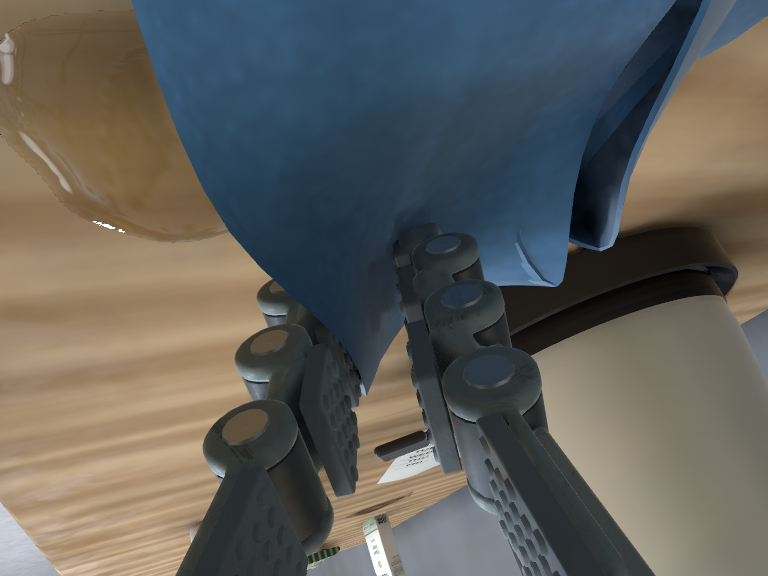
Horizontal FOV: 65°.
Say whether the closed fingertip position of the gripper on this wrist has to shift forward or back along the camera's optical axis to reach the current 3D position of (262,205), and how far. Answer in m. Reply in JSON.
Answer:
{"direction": "back", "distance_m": 0.037}

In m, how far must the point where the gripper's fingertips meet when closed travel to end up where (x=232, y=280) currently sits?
0.07

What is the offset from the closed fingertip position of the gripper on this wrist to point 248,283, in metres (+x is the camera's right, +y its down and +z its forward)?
(-0.044, -0.002, 0.054)

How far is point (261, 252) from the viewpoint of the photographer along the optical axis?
0.11 metres

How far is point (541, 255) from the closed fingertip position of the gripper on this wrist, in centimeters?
4.6

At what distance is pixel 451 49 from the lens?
0.11 meters

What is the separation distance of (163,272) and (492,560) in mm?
1017

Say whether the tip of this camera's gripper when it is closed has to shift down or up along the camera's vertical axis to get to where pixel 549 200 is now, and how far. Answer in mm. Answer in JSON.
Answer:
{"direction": "up", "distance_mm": 22}

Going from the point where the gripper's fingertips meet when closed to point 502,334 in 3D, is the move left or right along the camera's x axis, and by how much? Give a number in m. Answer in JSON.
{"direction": "right", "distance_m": 0.024}

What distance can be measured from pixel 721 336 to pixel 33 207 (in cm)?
27.2

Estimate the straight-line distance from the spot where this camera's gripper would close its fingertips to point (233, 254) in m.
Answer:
0.06

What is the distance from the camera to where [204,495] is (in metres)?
0.46

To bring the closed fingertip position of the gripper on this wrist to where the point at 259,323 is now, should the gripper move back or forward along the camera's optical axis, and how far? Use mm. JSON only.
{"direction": "forward", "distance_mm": 84}

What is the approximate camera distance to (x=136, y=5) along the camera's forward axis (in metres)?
0.09

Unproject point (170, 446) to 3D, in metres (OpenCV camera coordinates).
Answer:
(-0.116, 0.086, 0.330)

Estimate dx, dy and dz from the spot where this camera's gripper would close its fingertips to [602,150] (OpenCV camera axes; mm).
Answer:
(61, -38, 14)

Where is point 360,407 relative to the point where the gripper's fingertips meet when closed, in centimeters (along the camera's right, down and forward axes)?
(-1.3, 7.5, 23.7)

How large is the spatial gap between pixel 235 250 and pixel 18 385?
10.0 cm

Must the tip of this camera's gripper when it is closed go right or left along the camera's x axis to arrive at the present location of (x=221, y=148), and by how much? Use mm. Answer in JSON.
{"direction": "left", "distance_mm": 27}

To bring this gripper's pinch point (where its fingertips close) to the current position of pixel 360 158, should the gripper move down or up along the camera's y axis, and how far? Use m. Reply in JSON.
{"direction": "up", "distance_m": 0.027}
